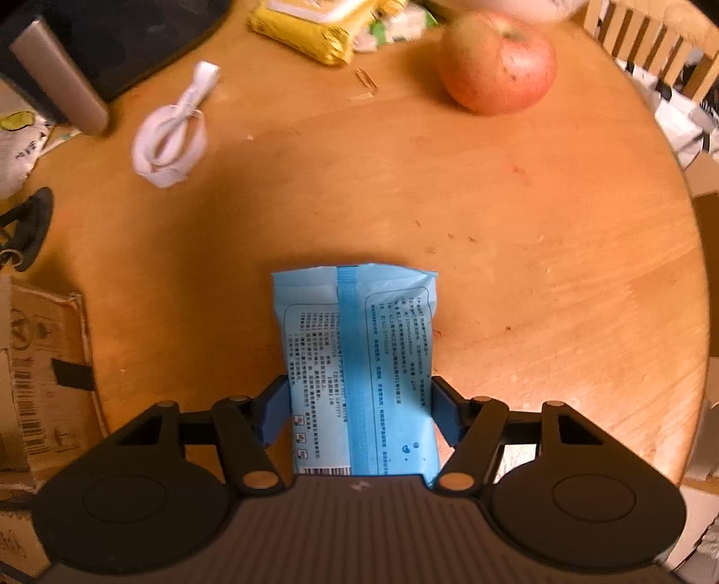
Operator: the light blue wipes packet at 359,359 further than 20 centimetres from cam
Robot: Nope.
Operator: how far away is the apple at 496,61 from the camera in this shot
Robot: 13.3 centimetres.
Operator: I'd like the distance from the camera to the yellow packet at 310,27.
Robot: 17.8 centimetres.
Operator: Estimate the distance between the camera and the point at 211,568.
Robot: 3.3 centimetres.
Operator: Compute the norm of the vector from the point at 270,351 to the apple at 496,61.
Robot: 20.4 centimetres.
